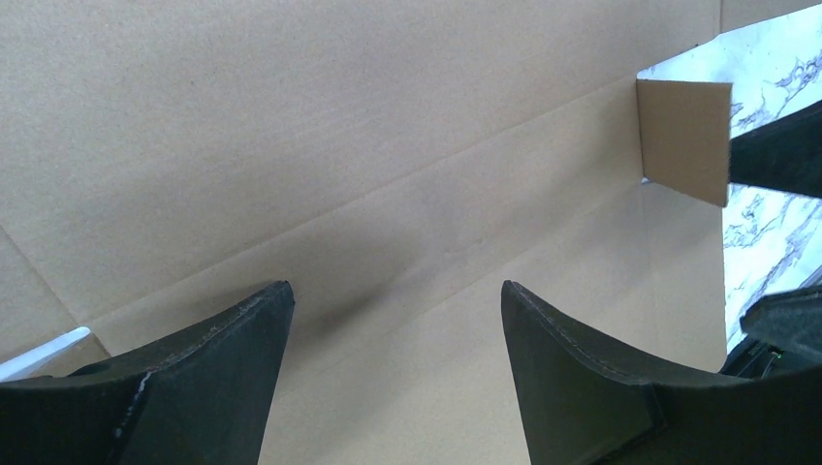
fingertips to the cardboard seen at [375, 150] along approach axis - 1.7 in.
